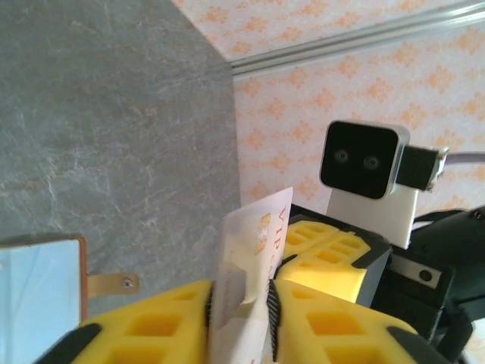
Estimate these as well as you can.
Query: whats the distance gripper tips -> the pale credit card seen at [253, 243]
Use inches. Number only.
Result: 0.8
